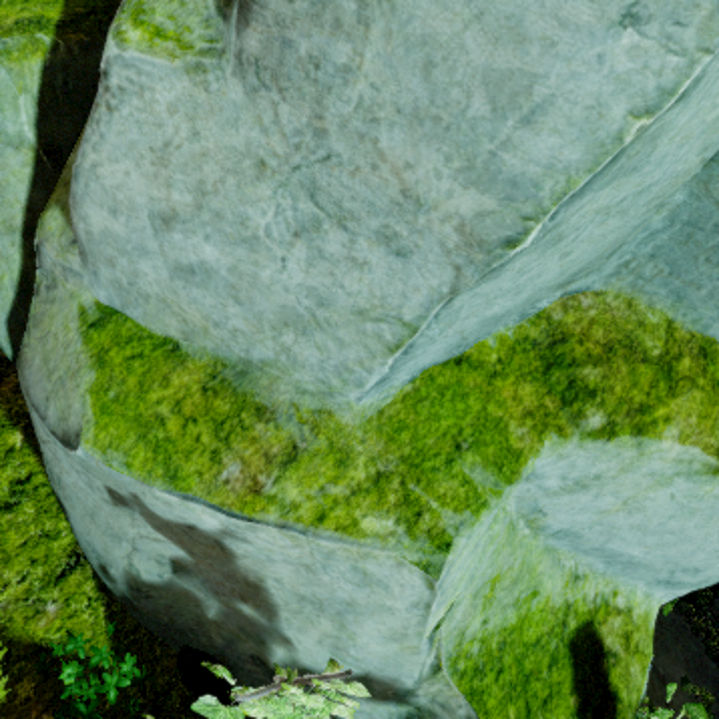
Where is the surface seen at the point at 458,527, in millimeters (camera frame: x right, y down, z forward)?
(460, 749, 3165)

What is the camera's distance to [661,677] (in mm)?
6171

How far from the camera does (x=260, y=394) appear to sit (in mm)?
3266

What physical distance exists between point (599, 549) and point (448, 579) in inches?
47.4

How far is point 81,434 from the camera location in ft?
11.0

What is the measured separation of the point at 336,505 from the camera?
3165mm

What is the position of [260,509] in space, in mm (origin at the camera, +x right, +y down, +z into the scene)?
(-472, 677, 3178)

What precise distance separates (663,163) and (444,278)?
0.92 m

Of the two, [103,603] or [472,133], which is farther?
[103,603]

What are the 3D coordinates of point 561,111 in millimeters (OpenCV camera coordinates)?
(634, -784, 1931)

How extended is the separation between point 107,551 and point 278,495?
162cm

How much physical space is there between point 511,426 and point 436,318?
86cm

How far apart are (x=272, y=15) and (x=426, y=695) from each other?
3.48 m

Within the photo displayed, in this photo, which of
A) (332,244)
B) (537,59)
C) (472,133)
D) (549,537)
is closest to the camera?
(537,59)

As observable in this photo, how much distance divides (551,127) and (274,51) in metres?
1.05

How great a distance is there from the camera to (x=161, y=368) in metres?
3.44

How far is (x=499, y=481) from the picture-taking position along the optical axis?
3.18 metres

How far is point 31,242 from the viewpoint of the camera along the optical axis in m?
4.73

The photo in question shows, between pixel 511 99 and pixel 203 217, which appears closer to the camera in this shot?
pixel 511 99

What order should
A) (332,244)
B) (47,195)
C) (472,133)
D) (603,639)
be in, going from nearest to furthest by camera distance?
(472,133)
(332,244)
(603,639)
(47,195)

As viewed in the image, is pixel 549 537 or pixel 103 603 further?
pixel 103 603

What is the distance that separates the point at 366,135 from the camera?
2275 millimetres

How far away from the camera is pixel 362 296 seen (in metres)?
2.77
